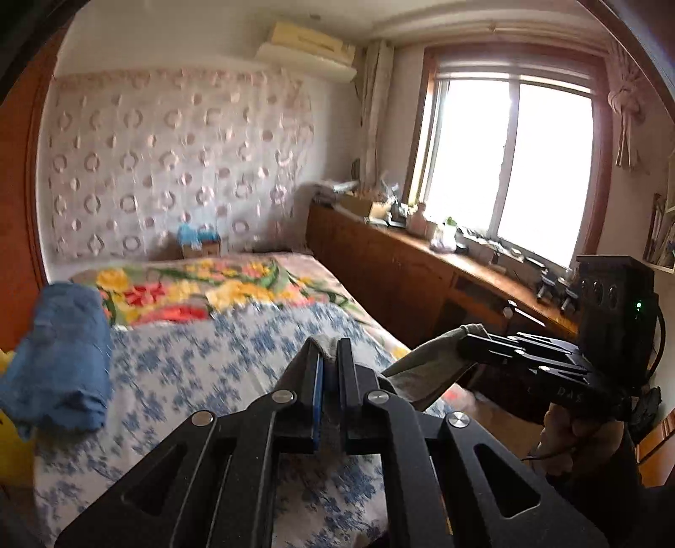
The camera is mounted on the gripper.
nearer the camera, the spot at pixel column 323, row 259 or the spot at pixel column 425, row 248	spot at pixel column 425, row 248
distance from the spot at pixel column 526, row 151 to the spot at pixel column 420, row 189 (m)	0.91
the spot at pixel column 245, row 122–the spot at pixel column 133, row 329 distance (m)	1.80
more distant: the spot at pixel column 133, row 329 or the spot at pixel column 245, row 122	spot at pixel column 245, row 122
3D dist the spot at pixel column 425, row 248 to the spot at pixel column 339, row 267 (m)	0.75
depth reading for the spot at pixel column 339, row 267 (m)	2.02
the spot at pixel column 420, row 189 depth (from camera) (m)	1.86
